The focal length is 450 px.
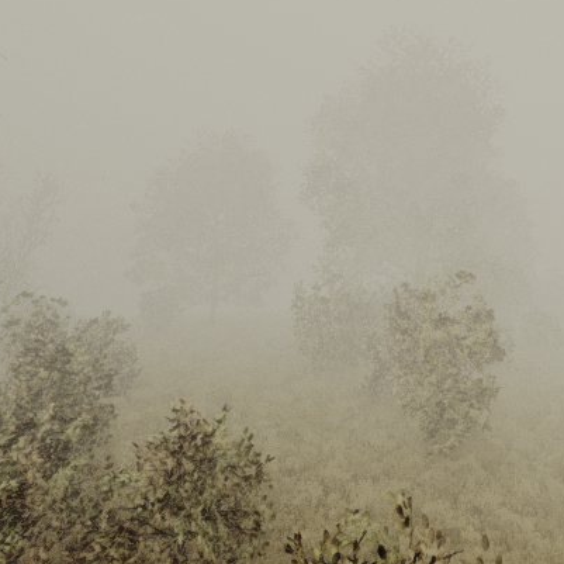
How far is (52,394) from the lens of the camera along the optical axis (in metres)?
10.7

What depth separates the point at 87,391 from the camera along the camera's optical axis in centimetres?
1085

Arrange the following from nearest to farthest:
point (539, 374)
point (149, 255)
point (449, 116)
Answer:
point (539, 374)
point (449, 116)
point (149, 255)

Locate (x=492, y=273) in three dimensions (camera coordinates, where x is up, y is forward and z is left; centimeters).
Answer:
(45, 2147, -1063)

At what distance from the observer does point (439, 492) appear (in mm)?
8934

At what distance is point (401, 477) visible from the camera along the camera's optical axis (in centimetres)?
959

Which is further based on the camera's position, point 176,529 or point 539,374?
point 539,374

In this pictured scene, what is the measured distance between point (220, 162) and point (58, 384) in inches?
1069

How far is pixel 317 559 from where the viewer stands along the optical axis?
4139mm

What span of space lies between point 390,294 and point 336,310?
20.0 feet

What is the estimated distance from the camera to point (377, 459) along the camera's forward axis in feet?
35.7

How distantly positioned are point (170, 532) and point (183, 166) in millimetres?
30213

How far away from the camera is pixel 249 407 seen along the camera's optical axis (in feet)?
49.3

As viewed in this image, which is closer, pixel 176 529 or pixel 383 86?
pixel 176 529

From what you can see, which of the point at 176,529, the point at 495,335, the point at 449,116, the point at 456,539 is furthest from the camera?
the point at 449,116

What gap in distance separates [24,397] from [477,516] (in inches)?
368

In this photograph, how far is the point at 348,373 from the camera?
18.7m

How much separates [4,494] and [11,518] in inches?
35.3

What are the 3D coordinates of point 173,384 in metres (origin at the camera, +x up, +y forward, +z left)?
(-3.43, 17.35, 3.64)

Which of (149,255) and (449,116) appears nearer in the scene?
(449,116)

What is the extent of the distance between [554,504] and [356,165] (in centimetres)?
2362

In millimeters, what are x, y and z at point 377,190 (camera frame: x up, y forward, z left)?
(5550, 25951, -5798)
